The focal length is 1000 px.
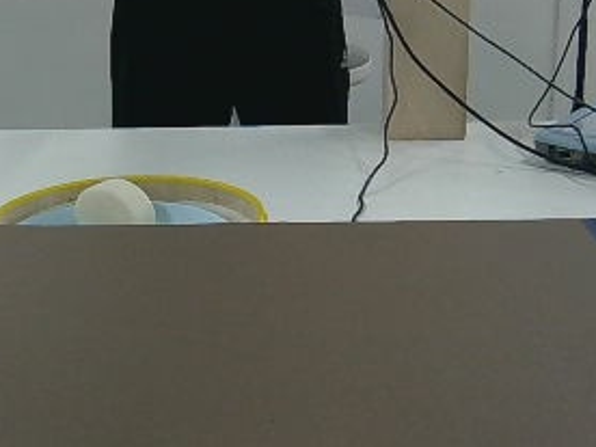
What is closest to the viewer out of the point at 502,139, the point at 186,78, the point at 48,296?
the point at 48,296

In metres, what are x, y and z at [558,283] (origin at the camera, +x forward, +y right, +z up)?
(0.538, 0.137, -0.032)

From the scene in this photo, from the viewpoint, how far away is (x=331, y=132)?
4.139ft

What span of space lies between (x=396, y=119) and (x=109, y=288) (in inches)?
28.93

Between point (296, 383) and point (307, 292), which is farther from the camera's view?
point (307, 292)

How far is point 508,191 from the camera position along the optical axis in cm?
103.6

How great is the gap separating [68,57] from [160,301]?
6.781 ft

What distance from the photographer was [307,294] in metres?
0.527

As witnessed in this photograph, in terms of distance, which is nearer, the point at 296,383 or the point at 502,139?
the point at 296,383

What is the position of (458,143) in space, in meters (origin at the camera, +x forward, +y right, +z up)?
(1.208, 0.192, 0.096)

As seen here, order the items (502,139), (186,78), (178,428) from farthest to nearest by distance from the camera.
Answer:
(186,78), (502,139), (178,428)

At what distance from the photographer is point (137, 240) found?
23.88 inches

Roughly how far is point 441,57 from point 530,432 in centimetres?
83.9

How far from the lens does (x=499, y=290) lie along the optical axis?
1.735 feet

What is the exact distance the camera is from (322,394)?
1.406 ft

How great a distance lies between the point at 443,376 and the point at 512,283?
11.4cm

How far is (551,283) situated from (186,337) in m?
0.198

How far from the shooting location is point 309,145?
120.9cm

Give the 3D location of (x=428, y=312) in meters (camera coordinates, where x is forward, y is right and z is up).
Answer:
(0.506, 0.065, -0.044)

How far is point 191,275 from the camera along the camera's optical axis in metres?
0.554

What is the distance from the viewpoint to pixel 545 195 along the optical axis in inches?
40.11

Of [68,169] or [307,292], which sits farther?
[68,169]

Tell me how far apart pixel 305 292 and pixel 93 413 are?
0.152m
